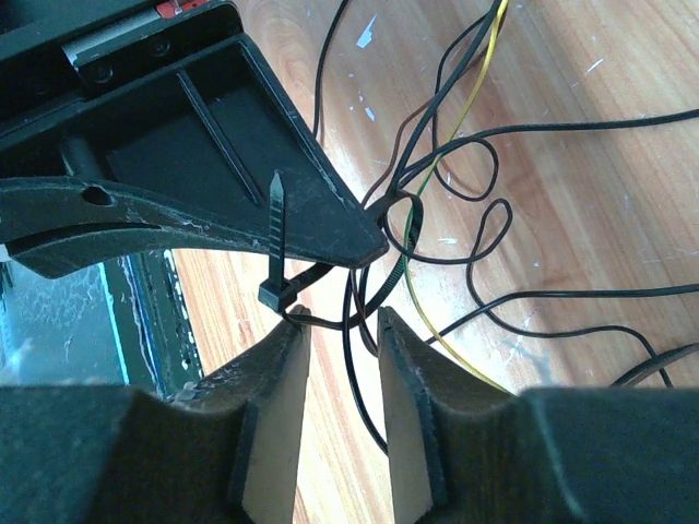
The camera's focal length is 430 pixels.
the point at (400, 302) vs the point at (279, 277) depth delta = 0.096 m
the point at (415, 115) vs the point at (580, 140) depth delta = 0.044 m
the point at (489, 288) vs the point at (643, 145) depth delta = 0.037 m
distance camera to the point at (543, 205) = 0.177 m
